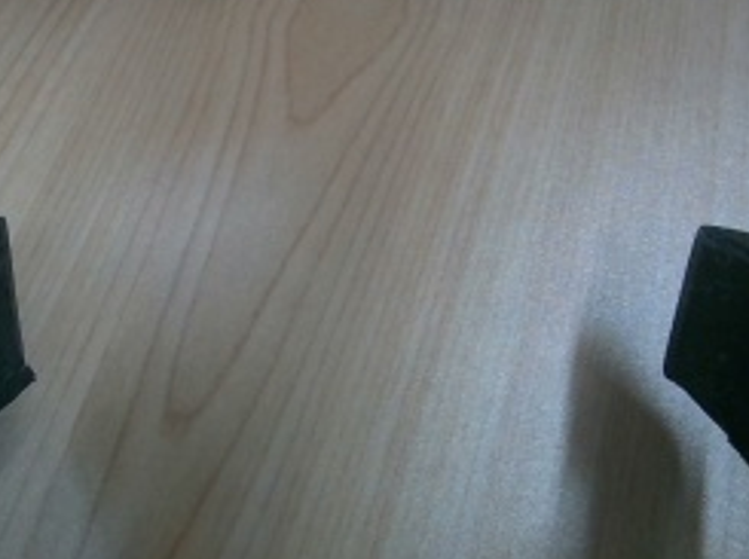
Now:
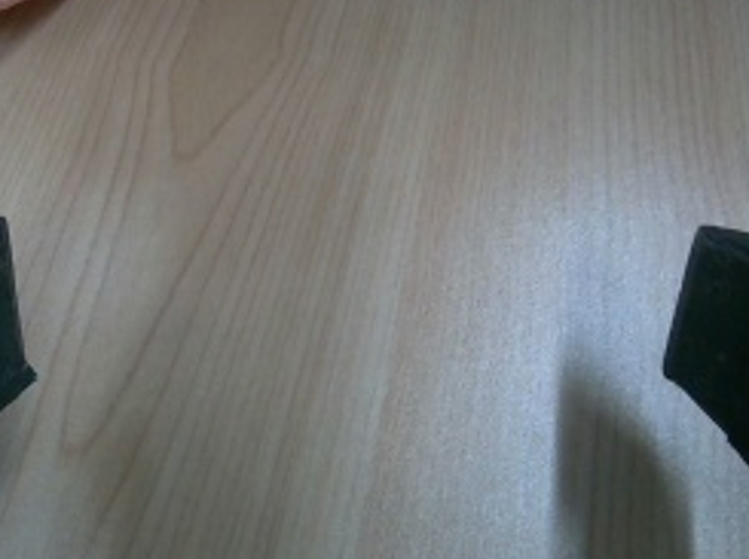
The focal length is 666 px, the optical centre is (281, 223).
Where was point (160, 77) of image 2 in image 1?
[276, 34]
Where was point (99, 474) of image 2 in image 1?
[205, 445]
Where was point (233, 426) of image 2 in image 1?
[345, 410]
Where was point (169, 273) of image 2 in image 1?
[281, 244]
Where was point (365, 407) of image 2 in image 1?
[484, 405]
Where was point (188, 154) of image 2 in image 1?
[303, 119]
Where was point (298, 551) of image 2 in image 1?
[408, 546]
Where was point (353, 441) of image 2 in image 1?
[469, 439]
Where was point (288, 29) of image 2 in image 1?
out of view
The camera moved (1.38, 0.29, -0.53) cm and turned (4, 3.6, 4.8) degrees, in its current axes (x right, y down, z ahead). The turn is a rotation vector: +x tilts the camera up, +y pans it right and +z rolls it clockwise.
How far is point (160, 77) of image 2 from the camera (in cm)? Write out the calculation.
Match in image 1: (276, 34)
Lens distortion: small
With the camera's turn undone = (276, 34) rotated by (-4, -3.6, -4.8) degrees = (221, 86)
Shift in x = 221 - 160 = 61 px
Pixels from centre = 221 - 281 = -60 px
Depth = (focal length · move right - pixels from centre · move ahead) / shift = (666 · 1.38 - (-60) · (-0.53)) / 61 = (919.08 - 31.8) / 61 = 887.28 / 61 = 14.5 cm
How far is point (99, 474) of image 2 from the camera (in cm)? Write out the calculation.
Match in image 1: (205, 445)
Lens distortion: small
With the camera's turn undone = (205, 445) rotated by (-4, -3.6, -4.8) degrees = (181, 508)
Shift in x = 181 - 99 = 82 px
Pixels from centre = 181 - 281 = -100 px
Depth = (focal length · move right - pixels from centre · move ahead) / shift = (666 · 1.38 - (-100) · (-0.53)) / 82 = (919.08 - 53) / 82 = 866.08 / 82 = 10.6 cm
